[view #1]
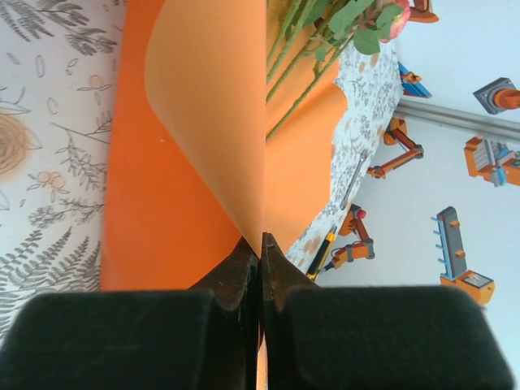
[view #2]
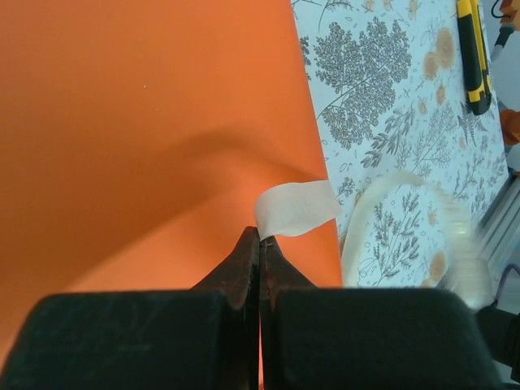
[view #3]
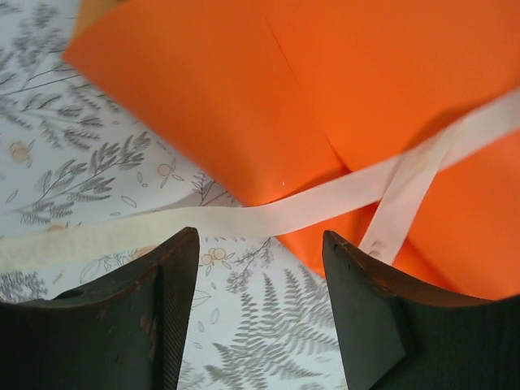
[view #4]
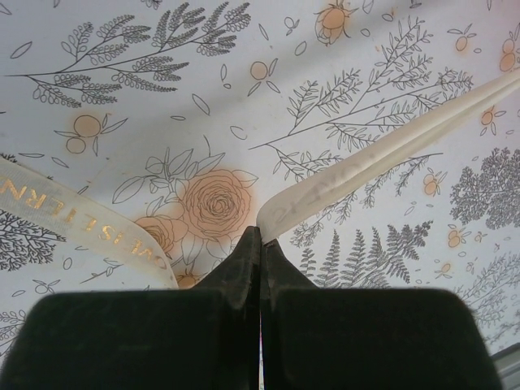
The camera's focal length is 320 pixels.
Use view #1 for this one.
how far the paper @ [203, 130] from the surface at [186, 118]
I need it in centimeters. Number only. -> 0.9
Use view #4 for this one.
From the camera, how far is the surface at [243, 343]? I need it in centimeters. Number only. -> 5.4
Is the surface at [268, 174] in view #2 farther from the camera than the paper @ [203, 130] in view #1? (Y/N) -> Y.
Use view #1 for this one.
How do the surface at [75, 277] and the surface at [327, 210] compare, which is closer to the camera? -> surface at [75, 277]
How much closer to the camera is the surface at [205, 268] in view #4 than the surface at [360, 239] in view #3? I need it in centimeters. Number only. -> 3.4
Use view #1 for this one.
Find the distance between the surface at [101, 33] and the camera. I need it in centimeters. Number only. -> 21.6
